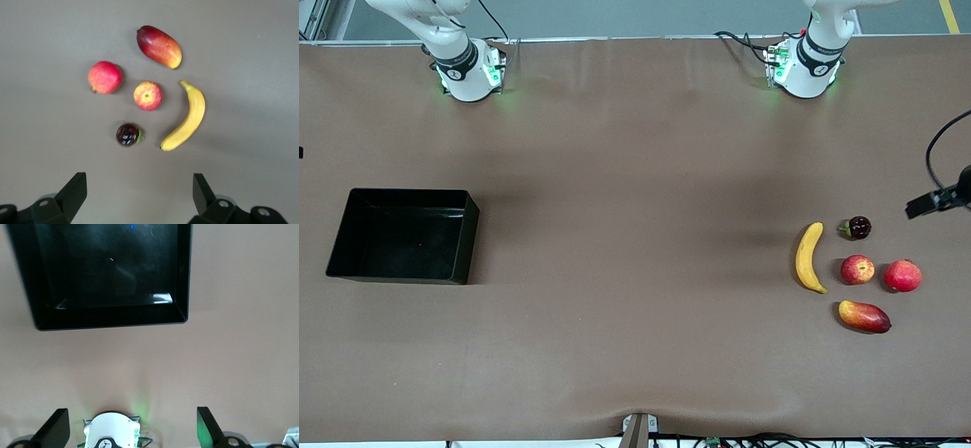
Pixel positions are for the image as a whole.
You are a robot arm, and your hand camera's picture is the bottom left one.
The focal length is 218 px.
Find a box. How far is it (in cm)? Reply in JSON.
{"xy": [104, 317], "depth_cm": 49.2}
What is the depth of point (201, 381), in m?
0.659
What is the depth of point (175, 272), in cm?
50.4
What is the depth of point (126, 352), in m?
0.602
